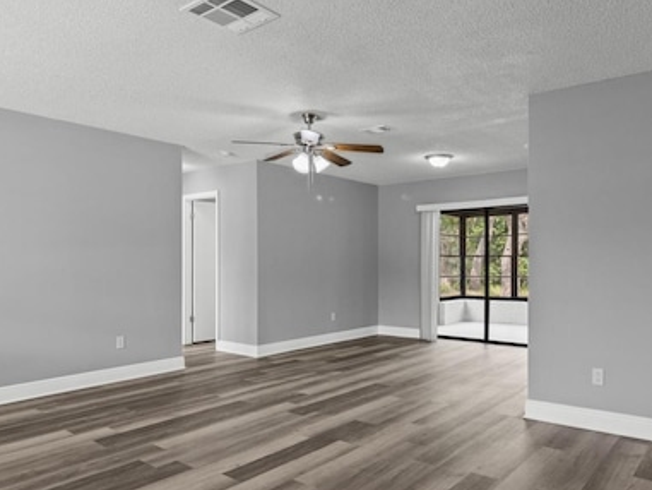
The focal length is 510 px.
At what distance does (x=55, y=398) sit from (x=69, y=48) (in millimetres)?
3104

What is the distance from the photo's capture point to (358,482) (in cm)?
279

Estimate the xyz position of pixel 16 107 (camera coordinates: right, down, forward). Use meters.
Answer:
(-2.73, -1.20, 4.71)

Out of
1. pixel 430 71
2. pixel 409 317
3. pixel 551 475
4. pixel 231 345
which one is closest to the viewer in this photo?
pixel 551 475

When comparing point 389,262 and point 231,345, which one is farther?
point 389,262

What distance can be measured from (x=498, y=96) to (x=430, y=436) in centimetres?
279

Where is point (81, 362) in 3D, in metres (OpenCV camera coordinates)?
(-2.45, 1.19, 5.14)

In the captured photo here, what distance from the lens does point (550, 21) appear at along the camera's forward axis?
9.66ft

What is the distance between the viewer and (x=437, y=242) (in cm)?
838

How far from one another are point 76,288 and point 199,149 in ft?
7.22

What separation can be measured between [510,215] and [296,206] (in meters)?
3.88

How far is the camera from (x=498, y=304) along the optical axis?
938cm

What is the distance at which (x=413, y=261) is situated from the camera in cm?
845

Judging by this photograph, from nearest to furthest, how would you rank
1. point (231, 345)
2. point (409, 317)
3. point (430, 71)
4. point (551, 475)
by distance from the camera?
1. point (551, 475)
2. point (430, 71)
3. point (231, 345)
4. point (409, 317)

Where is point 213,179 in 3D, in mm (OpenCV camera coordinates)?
(-1632, -942, 7559)

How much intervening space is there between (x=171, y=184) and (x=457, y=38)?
12.8 feet

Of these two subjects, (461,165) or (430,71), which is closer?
(430,71)

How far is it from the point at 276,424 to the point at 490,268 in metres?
6.03

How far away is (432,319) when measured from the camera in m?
8.17

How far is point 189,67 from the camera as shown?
147 inches

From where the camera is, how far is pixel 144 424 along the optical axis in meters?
3.93

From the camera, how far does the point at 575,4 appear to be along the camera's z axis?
2.75 m
